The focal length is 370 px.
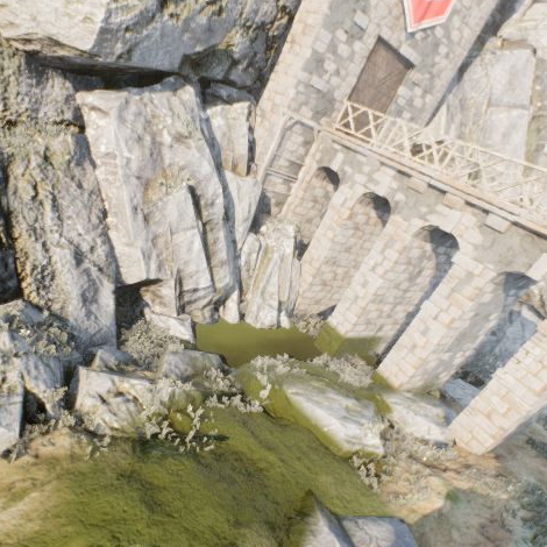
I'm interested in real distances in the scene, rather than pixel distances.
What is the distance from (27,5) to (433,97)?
18305 millimetres

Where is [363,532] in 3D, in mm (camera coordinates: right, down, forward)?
(1946, 5684, 8049)

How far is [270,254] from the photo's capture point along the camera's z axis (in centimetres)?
1717

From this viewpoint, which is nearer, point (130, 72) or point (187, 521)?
point (187, 521)

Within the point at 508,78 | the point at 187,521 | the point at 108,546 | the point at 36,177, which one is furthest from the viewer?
the point at 508,78

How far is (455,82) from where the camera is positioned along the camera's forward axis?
23.0 m

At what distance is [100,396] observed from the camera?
890 cm

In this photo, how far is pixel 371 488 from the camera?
30.9ft

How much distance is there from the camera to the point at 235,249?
16112 millimetres

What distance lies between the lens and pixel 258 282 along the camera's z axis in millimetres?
16783

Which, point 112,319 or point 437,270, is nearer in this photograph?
point 112,319

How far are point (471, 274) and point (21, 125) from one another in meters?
14.3

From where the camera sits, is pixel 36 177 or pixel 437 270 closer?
pixel 36 177

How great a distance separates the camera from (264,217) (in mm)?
18289

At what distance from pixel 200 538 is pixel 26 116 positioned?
11.6 metres

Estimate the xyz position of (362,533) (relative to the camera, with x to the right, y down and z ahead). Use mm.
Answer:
(1914, 5688, 8014)

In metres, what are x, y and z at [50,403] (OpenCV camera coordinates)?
(-5.36, 3.12, 8.28)

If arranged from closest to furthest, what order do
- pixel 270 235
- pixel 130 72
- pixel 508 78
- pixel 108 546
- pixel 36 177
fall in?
pixel 108 546 → pixel 36 177 → pixel 130 72 → pixel 270 235 → pixel 508 78

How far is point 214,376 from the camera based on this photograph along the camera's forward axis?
37.5 feet

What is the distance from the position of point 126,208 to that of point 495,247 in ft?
38.1

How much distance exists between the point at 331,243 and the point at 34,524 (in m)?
14.0

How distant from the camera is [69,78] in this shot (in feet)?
37.8

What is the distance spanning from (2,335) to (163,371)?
164 inches
